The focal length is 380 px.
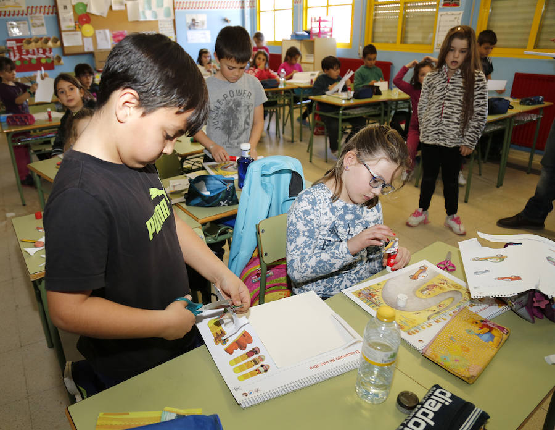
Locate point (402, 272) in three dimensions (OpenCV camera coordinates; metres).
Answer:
(0.44, 0.20, 1.35)

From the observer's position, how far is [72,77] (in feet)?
10.8

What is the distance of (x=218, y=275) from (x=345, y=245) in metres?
0.49

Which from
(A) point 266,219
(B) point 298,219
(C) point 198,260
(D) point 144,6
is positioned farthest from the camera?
(D) point 144,6

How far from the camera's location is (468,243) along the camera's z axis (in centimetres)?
142

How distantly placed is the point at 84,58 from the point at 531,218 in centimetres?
767

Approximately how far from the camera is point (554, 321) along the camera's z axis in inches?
44.9

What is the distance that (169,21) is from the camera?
8.29 meters

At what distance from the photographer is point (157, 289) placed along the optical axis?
944mm

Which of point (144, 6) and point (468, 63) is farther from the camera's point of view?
point (144, 6)

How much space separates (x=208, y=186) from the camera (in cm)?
209

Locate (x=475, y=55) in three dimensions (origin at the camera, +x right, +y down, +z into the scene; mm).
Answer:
(1363, -1096, 2637)

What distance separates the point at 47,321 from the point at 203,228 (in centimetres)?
94

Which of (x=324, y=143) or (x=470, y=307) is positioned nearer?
(x=470, y=307)

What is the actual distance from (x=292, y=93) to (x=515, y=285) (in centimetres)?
537

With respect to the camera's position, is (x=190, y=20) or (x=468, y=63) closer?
(x=468, y=63)

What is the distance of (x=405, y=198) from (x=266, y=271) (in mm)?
2710

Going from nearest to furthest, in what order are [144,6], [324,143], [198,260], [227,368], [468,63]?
[227,368] → [198,260] → [468,63] → [324,143] → [144,6]

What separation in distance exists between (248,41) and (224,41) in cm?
15

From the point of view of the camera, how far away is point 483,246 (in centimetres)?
140

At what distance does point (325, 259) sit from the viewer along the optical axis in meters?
1.33

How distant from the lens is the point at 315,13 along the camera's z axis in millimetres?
8188

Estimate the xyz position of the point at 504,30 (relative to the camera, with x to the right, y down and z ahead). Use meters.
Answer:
(3.09, -2.51, 5.23)
